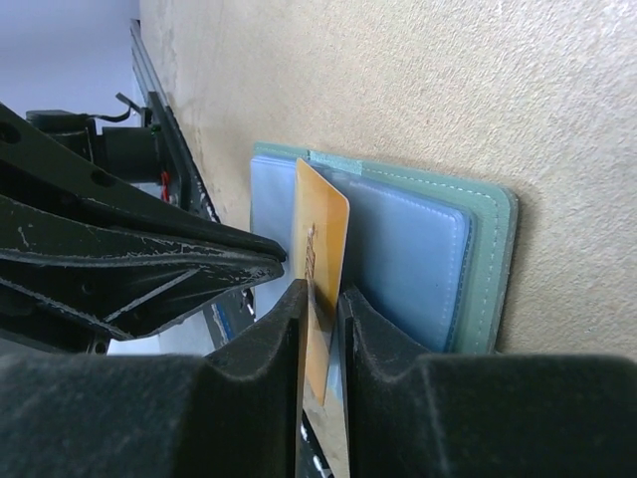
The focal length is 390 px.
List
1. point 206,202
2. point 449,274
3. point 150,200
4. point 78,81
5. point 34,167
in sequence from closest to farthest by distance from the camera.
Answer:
1. point 449,274
2. point 34,167
3. point 150,200
4. point 206,202
5. point 78,81

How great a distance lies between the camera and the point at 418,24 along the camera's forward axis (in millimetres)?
108

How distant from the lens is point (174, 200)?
0.423m

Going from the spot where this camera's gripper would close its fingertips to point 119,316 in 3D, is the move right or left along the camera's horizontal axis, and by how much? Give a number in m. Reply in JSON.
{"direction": "left", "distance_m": 0.090}

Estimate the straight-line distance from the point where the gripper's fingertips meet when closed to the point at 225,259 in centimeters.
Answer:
4.4

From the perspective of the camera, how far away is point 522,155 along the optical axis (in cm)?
8.7

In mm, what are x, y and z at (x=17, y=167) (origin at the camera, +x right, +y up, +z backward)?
(-106, 26, -133)

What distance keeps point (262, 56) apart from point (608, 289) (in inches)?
7.42

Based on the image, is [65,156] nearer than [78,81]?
Yes

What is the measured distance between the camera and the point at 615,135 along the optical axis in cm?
7.1

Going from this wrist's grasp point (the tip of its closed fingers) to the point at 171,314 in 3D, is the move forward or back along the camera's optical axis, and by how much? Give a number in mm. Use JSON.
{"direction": "forward", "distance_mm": 34}

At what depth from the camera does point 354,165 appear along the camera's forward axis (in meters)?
0.138

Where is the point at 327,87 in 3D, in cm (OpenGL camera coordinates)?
(0.1, 6.2, -15.3)

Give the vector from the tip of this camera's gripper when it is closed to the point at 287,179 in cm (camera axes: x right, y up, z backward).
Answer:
(-1.6, 4.5, -2.6)

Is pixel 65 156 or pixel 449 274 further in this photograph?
pixel 65 156

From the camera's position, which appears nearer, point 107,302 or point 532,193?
point 532,193

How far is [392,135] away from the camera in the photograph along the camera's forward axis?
124 millimetres

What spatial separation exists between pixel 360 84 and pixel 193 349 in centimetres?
39.9

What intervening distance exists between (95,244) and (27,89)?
633mm

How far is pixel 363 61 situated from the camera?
0.431 ft

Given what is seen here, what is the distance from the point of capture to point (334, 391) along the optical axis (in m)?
0.170

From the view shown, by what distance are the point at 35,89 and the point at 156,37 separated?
285 millimetres

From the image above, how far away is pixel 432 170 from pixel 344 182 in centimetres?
3.6

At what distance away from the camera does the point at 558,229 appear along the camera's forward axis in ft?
0.269

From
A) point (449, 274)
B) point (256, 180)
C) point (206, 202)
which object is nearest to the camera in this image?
point (449, 274)

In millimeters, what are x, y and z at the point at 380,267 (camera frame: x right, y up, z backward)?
(18, -7, -126)

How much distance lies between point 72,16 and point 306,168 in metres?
0.615
